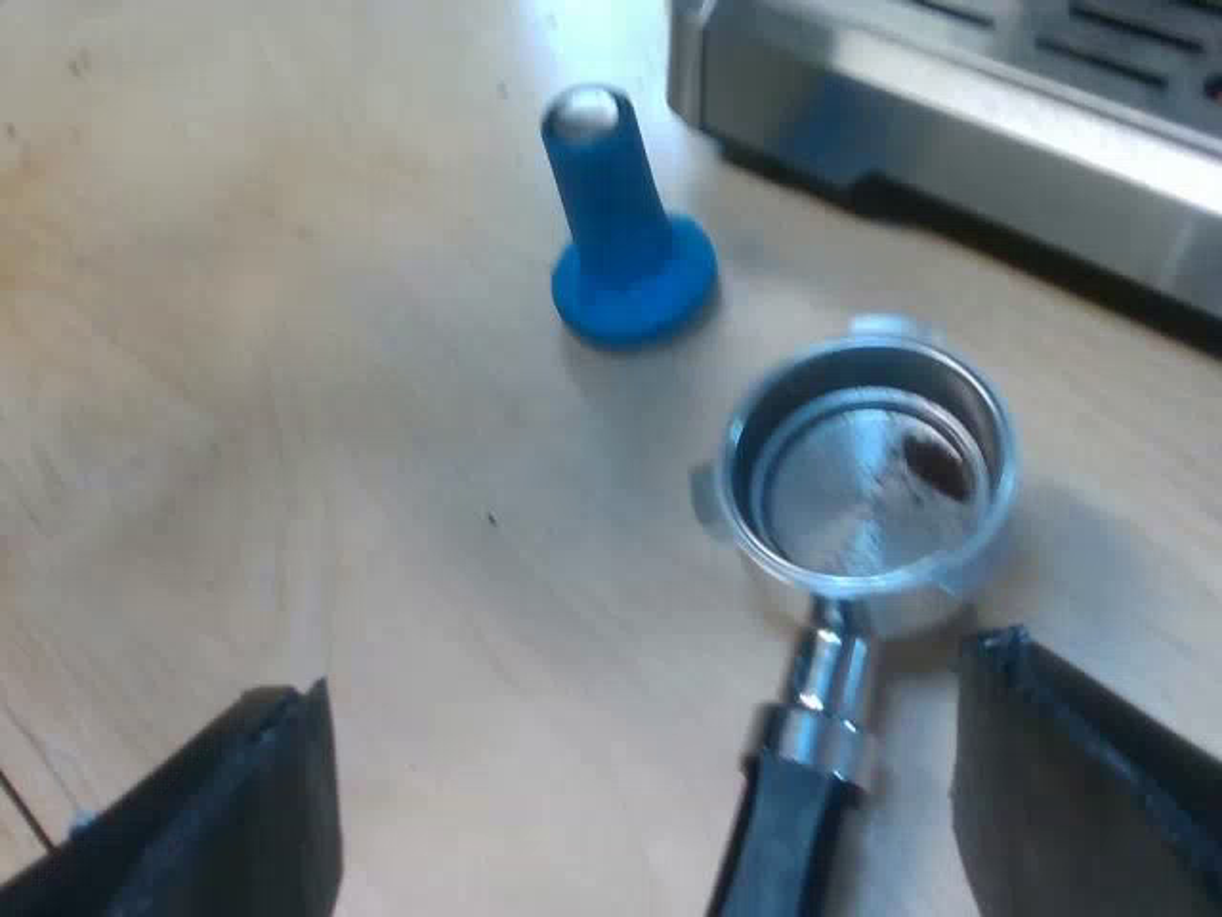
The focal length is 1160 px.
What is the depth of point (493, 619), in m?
0.31
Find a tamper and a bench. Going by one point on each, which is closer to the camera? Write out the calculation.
Tamper: pixel (621, 220), depth ≈ 31.6 cm
Bench: pixel (287, 383), depth ≈ 37.2 cm
Depths: 31.6 < 37.2
Closer to the camera: tamper
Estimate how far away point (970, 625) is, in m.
0.28
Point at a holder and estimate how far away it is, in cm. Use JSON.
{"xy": [867, 478], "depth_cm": 25.1}
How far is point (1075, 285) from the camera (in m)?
0.33
